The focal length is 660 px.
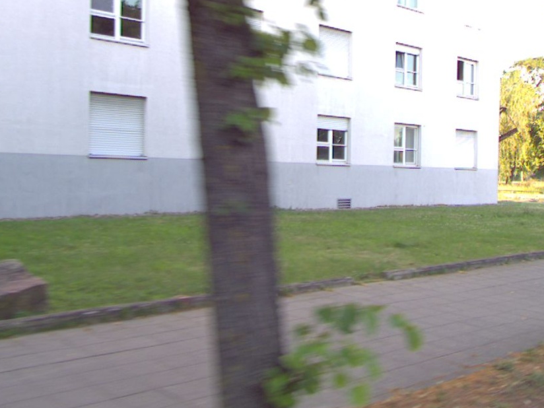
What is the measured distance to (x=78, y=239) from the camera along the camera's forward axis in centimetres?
1063

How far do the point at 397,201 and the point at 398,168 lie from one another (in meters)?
1.11

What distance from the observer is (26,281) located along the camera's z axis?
5.91m

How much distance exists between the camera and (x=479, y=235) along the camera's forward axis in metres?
12.7

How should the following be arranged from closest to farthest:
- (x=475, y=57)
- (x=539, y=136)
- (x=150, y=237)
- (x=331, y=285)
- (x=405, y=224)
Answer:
(x=331, y=285) < (x=150, y=237) < (x=405, y=224) < (x=475, y=57) < (x=539, y=136)

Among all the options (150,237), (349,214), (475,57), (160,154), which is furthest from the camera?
(475,57)

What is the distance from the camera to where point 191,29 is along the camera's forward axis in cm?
257

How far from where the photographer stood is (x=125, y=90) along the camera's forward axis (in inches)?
622

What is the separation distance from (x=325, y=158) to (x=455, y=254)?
34.4 ft

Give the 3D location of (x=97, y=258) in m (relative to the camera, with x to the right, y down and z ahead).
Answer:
(-2.35, 0.70, 8.86)

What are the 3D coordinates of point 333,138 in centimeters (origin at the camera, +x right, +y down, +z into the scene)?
(195, -201, 2078)

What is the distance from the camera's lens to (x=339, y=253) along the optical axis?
32.3 ft

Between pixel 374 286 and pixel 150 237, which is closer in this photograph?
pixel 374 286

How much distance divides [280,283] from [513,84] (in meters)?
56.8

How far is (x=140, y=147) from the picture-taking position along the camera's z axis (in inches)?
640

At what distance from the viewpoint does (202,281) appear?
7.37 metres

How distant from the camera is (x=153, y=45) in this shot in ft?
53.3

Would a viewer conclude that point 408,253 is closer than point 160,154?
Yes

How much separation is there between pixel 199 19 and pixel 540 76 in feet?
232

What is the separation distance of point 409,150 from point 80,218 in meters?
13.4

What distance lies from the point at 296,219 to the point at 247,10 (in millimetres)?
12543

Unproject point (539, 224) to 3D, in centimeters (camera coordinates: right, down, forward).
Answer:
(664, 50, 1629)

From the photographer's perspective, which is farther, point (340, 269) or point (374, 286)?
point (340, 269)
